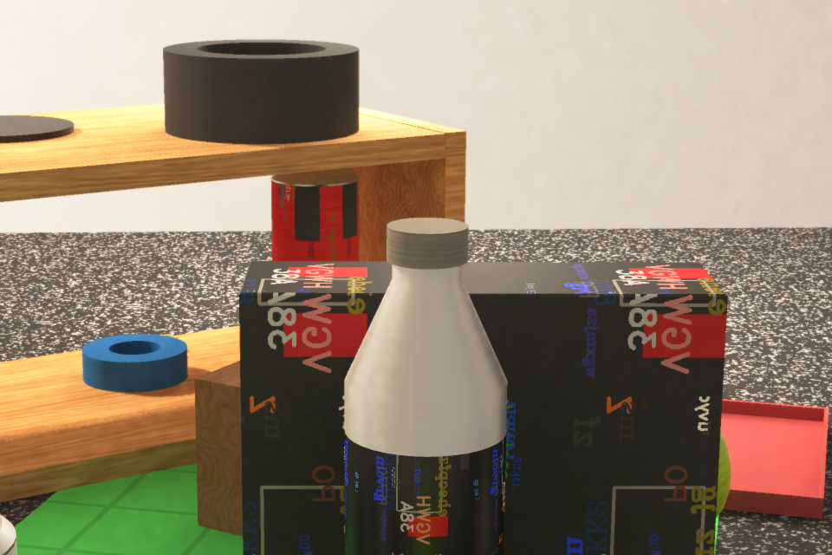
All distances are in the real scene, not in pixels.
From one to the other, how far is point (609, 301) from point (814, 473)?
0.975ft

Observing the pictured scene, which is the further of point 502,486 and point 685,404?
point 685,404

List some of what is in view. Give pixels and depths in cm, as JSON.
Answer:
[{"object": "bottle", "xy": [425, 409], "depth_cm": 59.8}]

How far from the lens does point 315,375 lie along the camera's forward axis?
26.85 inches

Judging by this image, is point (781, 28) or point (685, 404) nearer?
point (685, 404)

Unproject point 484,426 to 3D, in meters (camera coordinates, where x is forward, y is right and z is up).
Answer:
(0.609, 0.025, -0.054)

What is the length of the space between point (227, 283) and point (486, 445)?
77.2 centimetres

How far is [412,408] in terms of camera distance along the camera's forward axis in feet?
1.96

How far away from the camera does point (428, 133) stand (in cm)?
98.3

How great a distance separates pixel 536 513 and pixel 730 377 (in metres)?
0.45

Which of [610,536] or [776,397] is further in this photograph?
[776,397]

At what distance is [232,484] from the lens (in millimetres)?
828

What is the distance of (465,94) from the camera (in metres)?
3.98

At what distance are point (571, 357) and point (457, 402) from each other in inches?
3.82

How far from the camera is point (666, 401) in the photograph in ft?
2.26

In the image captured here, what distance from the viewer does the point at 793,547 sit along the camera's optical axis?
829 mm

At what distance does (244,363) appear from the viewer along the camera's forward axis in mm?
680

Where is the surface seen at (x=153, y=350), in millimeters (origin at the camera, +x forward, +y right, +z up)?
(1055, -166, -46)
